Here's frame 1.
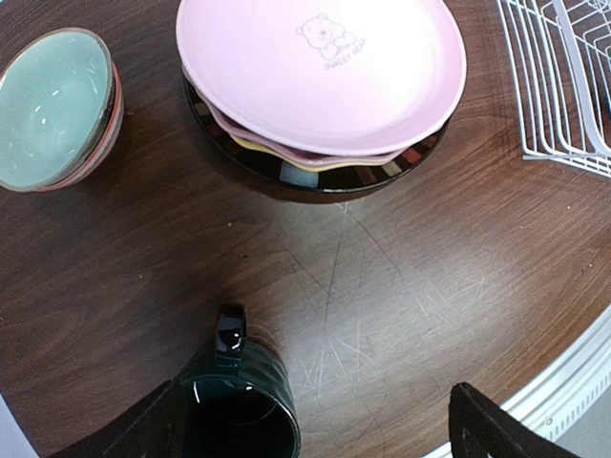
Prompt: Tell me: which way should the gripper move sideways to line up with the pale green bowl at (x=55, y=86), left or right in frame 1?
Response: Left.

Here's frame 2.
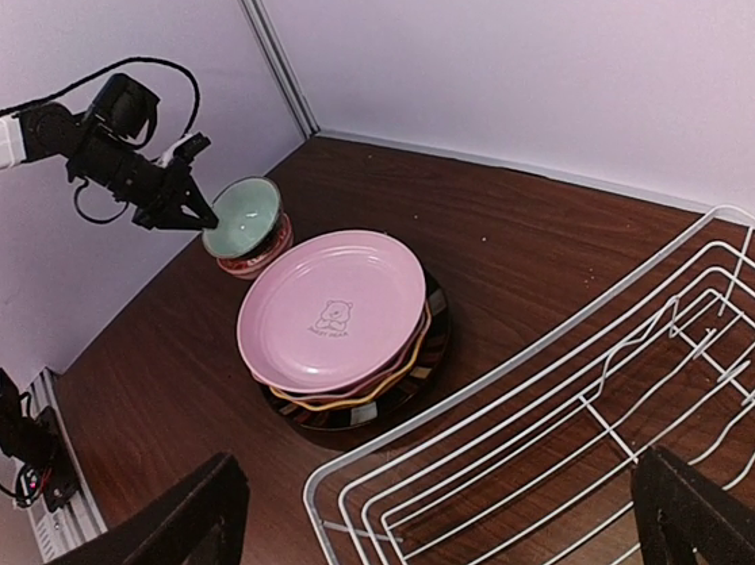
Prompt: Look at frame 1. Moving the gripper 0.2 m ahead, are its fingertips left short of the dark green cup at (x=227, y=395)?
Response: No.

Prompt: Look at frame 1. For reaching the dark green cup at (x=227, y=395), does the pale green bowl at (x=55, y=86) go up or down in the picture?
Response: Down.

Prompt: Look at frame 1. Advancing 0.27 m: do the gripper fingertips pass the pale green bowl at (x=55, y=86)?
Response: Yes.

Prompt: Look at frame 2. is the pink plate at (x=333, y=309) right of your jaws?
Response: No.

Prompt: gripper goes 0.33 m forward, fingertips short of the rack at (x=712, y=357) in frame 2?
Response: No.

